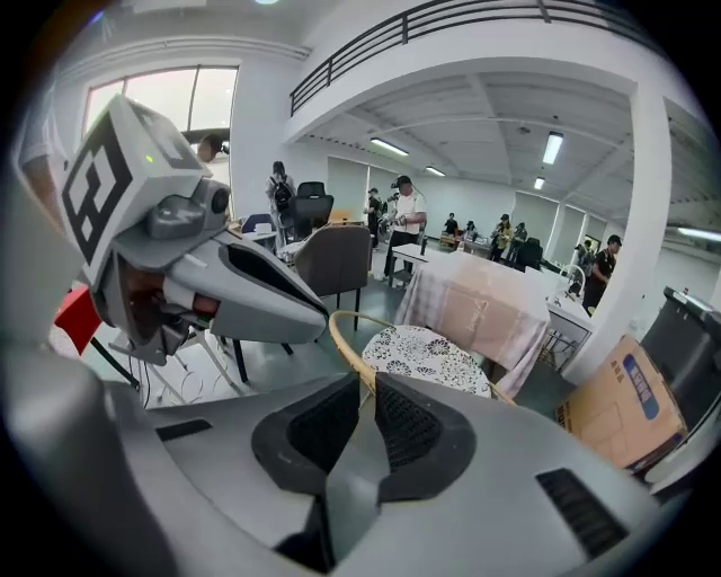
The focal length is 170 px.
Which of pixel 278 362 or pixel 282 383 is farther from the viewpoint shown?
pixel 278 362

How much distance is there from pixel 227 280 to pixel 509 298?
32.95 inches

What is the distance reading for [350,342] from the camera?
1220 mm

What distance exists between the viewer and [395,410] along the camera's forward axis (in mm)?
76

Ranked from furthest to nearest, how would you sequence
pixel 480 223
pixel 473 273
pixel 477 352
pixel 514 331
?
pixel 480 223 → pixel 473 273 → pixel 477 352 → pixel 514 331

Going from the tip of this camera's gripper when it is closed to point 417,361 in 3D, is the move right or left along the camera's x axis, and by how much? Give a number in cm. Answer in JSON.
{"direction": "right", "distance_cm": 19.0}

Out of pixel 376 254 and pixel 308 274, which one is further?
pixel 376 254

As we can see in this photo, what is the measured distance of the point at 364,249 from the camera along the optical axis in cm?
88.4

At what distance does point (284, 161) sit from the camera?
10.027 feet

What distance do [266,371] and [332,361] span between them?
16.53 inches

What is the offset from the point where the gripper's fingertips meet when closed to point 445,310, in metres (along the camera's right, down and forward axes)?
(0.394, 0.049, 0.648)

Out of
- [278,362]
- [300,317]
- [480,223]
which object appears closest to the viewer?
[300,317]

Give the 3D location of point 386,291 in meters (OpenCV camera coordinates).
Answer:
(0.278, 0.029, 2.012)

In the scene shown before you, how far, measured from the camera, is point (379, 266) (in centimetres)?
287.9

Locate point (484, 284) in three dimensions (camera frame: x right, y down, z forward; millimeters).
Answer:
(544, -20, 668)

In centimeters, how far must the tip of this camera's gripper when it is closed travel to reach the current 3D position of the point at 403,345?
52.6

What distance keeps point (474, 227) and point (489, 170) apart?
1.69m

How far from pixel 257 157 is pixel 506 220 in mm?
5938

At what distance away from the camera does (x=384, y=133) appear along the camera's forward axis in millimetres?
2690

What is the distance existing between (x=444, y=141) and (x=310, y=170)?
3096 millimetres

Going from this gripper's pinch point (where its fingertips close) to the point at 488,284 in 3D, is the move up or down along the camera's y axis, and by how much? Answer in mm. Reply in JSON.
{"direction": "up", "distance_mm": 73}

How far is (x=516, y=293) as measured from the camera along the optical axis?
60.6 cm

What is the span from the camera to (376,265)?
2.90m

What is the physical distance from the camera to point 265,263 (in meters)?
0.13

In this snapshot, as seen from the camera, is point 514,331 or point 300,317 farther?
point 514,331

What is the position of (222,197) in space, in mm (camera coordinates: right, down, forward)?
(-99, -64, 90)

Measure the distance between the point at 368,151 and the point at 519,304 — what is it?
5.28 metres
